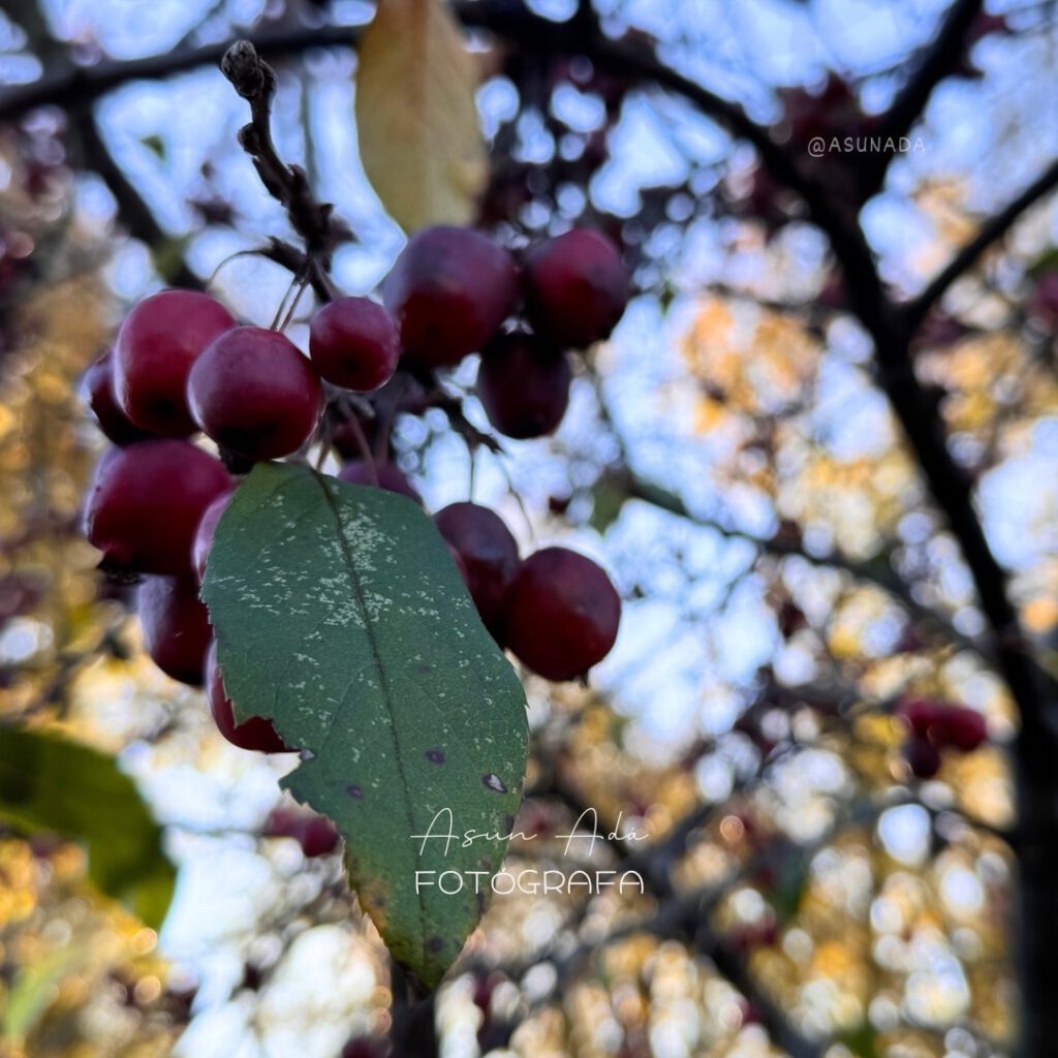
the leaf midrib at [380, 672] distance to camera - 14.6 centimetres
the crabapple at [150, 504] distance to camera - 16.9 centimetres
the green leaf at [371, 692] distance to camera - 14.4 centimetres
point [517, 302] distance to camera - 19.5 centimetres
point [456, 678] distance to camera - 14.7 centimetres
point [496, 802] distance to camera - 14.1 centimetres
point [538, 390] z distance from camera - 19.3 centimetres
